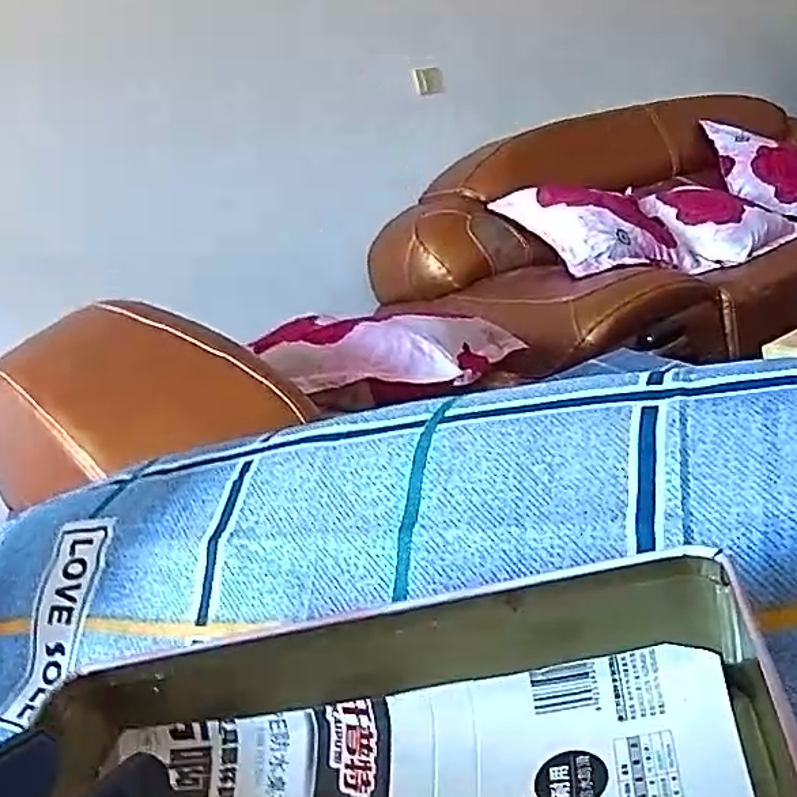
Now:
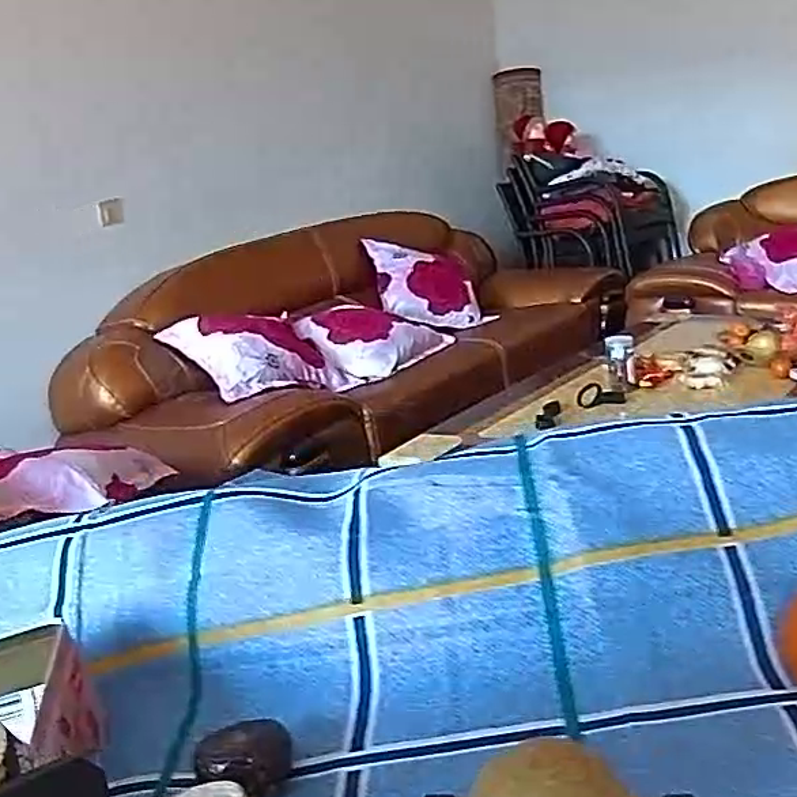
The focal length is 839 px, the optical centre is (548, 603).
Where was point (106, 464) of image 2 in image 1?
[456, 332]
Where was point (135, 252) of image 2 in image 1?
[453, 124]
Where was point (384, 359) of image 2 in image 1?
[738, 244]
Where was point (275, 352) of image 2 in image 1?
[624, 228]
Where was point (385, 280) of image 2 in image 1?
[728, 164]
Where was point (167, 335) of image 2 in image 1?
[503, 205]
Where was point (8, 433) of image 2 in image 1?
[323, 301]
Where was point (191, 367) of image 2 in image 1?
[529, 239]
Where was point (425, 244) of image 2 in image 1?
[765, 129]
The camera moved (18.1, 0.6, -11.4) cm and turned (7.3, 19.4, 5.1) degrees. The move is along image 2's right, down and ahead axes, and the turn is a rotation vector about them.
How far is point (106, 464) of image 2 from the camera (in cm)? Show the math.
In image 1: (456, 332)
Lens distortion: too large to triangulate
Estimated depth ≈ 142.7 cm
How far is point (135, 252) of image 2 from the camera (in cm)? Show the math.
In image 1: (453, 124)
Lens distortion: too large to triangulate
Estimated depth ≈ 237.1 cm
